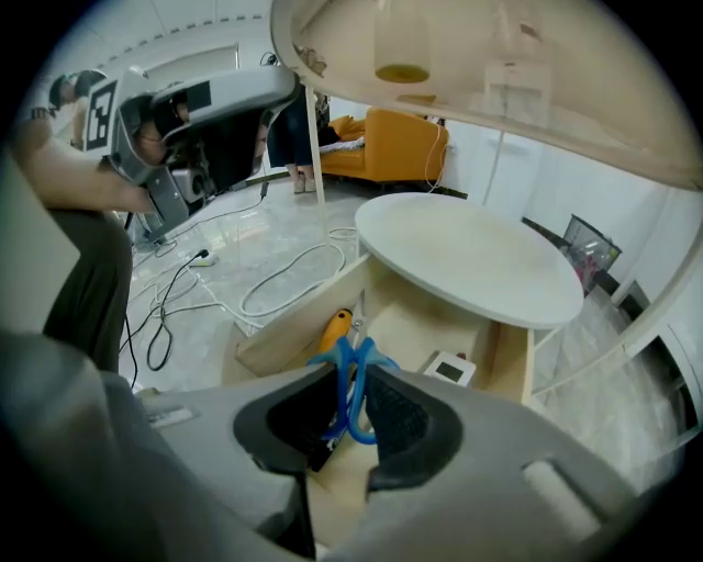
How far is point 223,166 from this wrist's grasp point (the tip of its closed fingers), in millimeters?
199

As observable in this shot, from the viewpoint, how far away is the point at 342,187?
1.418 meters

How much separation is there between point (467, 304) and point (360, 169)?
3.410 feet

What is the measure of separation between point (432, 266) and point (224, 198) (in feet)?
8.419

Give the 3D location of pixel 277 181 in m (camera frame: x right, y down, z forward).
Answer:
(-1.149, -1.474, 2.141)

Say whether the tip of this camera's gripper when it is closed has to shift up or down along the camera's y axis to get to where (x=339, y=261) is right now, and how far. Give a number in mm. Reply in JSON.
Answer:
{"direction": "up", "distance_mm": 110}

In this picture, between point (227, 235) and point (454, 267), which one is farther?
point (227, 235)

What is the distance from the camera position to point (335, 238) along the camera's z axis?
0.635m

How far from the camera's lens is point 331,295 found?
0.194m

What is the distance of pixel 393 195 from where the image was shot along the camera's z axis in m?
0.387

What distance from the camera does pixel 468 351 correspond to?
19.7cm

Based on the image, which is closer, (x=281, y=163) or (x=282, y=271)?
(x=282, y=271)

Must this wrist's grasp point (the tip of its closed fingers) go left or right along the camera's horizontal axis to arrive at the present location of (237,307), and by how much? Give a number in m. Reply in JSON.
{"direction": "left", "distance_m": 0.298}

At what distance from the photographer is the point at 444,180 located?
43.11 inches

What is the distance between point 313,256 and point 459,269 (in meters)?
0.465

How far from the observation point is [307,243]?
622 mm

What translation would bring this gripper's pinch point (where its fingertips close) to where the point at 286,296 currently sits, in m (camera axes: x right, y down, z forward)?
(-0.167, -0.010, 0.299)

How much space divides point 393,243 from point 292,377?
0.569 ft

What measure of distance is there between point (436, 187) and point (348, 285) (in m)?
1.378

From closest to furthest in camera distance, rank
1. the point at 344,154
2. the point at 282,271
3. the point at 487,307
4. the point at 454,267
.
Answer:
1. the point at 487,307
2. the point at 454,267
3. the point at 282,271
4. the point at 344,154

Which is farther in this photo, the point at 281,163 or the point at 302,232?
the point at 281,163

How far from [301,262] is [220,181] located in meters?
0.399

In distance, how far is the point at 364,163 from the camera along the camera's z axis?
84.3 centimetres

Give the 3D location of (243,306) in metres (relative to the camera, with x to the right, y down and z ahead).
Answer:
(-0.290, 0.070, 0.384)

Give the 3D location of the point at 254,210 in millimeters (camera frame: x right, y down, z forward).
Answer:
(-731, -512, 1056)

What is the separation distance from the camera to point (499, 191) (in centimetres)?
60.6

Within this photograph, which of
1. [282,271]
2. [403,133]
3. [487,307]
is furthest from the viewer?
[403,133]
